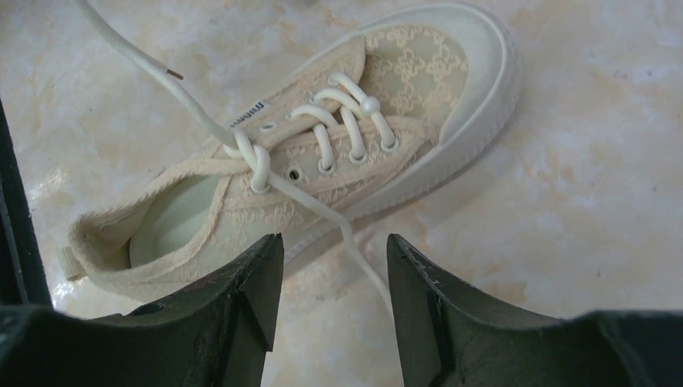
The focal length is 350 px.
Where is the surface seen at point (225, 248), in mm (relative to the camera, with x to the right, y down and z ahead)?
(-52, 24, 157)

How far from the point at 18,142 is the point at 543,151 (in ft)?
1.309

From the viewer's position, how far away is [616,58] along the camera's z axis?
0.199 m

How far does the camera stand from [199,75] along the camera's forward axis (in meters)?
0.262

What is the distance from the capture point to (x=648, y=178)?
0.184 metres

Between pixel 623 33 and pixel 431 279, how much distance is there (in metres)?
0.211

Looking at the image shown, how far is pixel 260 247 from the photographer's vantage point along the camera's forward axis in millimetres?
125

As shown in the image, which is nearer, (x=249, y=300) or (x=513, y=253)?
(x=249, y=300)

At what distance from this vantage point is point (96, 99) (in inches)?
11.04

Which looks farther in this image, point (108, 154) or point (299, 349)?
point (108, 154)

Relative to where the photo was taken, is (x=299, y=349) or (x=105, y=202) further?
(x=105, y=202)

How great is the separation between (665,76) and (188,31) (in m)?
0.318

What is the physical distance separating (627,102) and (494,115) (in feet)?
0.280

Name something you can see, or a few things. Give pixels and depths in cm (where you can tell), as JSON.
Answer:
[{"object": "single crossing", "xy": [256, 157], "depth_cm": 14.6}, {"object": "free lace", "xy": [322, 211]}]

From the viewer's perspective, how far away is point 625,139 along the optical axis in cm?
19.0

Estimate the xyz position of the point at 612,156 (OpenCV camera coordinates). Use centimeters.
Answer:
(14.9, -2.2, 19.0)

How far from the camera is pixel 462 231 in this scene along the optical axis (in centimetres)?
19.9

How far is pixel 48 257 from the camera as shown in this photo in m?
0.261
